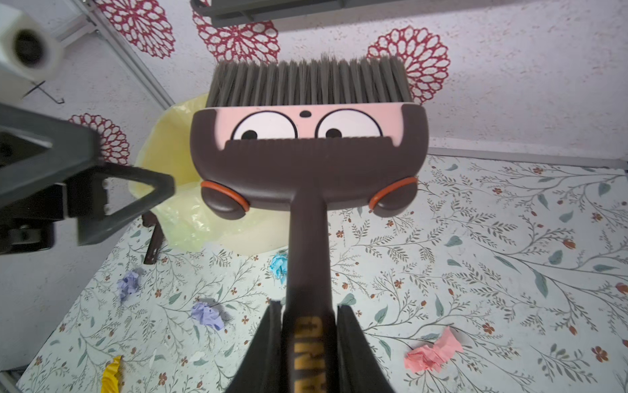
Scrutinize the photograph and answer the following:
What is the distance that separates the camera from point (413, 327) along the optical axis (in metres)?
0.382

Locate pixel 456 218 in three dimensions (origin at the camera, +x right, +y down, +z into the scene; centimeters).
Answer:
(28.4, 4.1, 45.5)

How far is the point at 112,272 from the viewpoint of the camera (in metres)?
0.582

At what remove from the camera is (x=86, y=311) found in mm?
540

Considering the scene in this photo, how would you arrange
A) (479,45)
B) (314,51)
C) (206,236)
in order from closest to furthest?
(206,236) < (479,45) < (314,51)

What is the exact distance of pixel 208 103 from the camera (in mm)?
124

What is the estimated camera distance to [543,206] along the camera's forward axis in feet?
1.406

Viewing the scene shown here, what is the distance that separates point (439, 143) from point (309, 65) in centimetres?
53.2

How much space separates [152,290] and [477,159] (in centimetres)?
80.4

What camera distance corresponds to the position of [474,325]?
365 millimetres

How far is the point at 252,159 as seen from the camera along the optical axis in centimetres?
10.9

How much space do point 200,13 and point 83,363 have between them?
691 mm

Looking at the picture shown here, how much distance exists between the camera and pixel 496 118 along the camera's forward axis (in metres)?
0.477

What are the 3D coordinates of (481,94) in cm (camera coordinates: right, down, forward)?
(33.4, -19.1, 44.8)

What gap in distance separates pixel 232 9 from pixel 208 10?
0.123 ft

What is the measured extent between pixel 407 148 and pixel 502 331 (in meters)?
0.406

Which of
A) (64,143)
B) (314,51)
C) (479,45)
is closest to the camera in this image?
(64,143)

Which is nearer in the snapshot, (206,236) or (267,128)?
(267,128)

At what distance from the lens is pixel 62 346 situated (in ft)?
1.665

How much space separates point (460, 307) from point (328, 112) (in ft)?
1.355

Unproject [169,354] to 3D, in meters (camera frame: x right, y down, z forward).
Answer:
(-0.287, 0.293, 0.447)

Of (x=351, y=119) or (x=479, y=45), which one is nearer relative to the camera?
(x=351, y=119)

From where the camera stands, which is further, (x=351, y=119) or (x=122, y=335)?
(x=122, y=335)
